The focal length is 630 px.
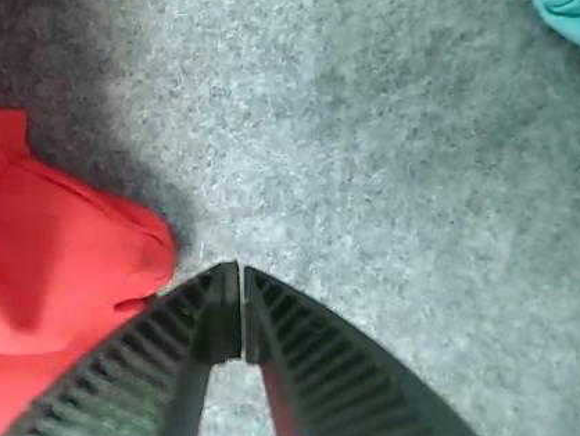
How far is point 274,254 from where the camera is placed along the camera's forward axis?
0.593ft

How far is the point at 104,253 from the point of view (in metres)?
0.157

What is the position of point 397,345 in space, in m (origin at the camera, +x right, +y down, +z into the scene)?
(0.030, 0.036, 0.182)

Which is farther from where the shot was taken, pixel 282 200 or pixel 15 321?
pixel 282 200

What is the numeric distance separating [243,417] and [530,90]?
0.125 m

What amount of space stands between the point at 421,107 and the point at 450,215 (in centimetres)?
3.0

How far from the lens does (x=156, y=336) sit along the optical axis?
10.8 centimetres

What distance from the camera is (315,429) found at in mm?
88

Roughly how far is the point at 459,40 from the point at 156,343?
10.9 centimetres

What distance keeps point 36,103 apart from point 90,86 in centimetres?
1.7

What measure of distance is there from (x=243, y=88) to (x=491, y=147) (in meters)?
0.068

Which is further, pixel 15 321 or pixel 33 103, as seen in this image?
pixel 33 103

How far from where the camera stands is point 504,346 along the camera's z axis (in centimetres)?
17.7

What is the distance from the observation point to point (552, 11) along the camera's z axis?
14.7cm

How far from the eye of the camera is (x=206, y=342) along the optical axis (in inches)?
4.52

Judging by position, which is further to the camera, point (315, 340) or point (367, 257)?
point (367, 257)

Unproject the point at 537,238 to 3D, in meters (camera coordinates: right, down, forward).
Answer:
(0.066, 0.005, 0.170)

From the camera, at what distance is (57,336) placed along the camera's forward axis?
0.497 ft

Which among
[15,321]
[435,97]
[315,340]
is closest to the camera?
[315,340]

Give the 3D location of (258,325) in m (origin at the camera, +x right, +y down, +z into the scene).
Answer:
(-0.006, 0.020, 0.117)

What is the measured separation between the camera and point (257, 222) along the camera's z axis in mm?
179

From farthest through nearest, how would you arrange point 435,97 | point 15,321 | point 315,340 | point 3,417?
point 3,417 > point 435,97 > point 15,321 > point 315,340
